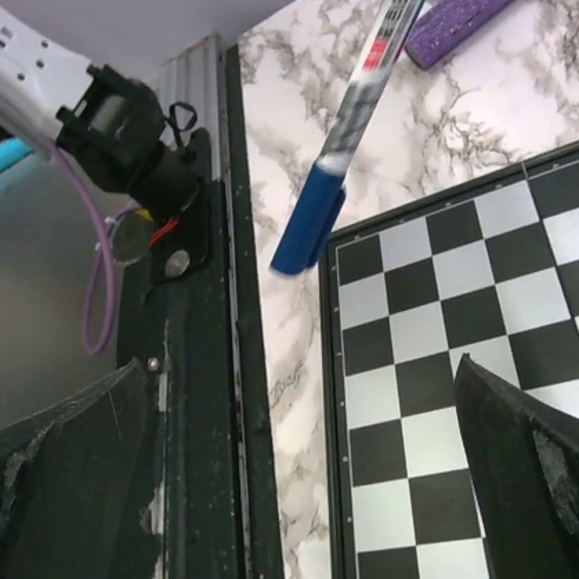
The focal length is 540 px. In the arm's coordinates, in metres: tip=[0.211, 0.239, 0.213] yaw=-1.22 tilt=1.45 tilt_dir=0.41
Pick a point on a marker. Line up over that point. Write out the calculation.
Marker: pixel (322, 198)
Where the gripper would land: (474, 512)
Error right in the image: about 0.011 m (measured parallel to the ground, though from here the point appears left of the landing spot)
Error up in the image: about 0.056 m
Image right, in the arm's axes = (cos(yaw), sin(yaw)) = (cos(-1.22), sin(-1.22)) = (0.344, -0.939)
Image up, in the arm's axes = (-sin(yaw), cos(yaw)) = (0.939, 0.344)
Move = error right * image right + error up * image up = 0.011 * (0.344, -0.939) + 0.056 * (0.939, 0.344) = (0.056, 0.009) m
Goal = tip + move = (0.211, 0.239) + (0.056, 0.009) = (0.267, 0.248) m
Distance to move = sqrt(0.056^2 + 0.009^2) = 0.057 m
Already lined up (within 0.02 m)? 0.057 >= 0.02, so no
